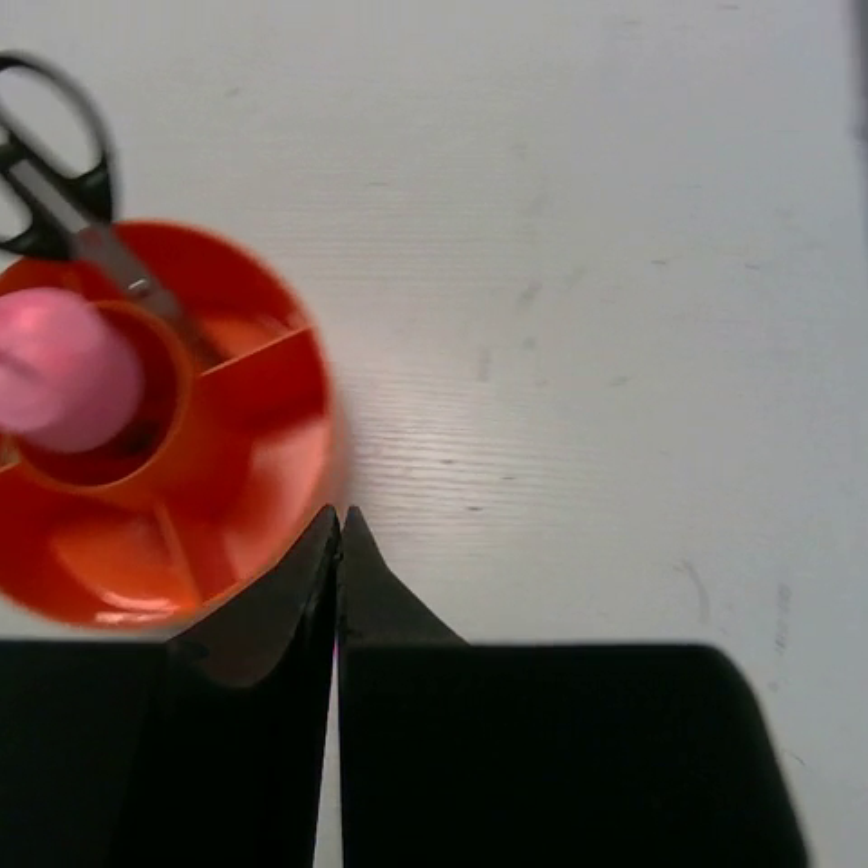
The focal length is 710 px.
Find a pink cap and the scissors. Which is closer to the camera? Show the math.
Pink cap: pixel (42, 362), depth ≈ 18.5 cm
Scissors: pixel (18, 145), depth ≈ 23.8 cm
Comparison: 18.5 < 23.8
Closer to the camera: pink cap
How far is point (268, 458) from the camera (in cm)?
31.3
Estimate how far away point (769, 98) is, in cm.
36.1
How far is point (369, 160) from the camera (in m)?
0.37
